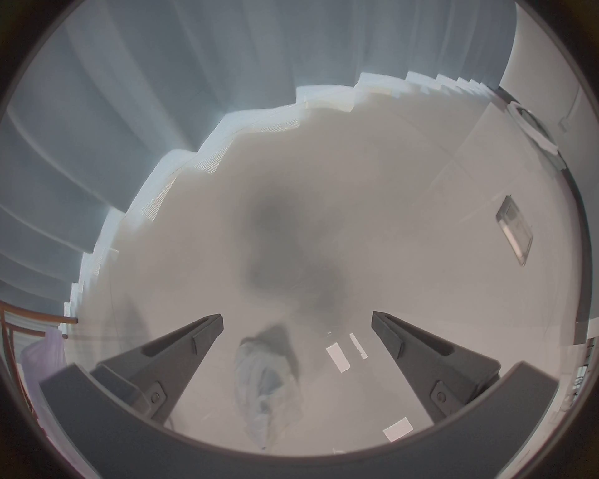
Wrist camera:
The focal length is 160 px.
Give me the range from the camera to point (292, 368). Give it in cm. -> About 15.9 centimeters.
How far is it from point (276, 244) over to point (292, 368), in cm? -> Estimated: 15.7 centimeters.
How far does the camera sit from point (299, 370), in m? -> Roughly 0.157 meters from the viewpoint.
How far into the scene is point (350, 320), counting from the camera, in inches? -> 6.7 inches, roughly.
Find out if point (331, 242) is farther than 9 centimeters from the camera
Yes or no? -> Yes.
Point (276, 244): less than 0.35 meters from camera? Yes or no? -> Yes.
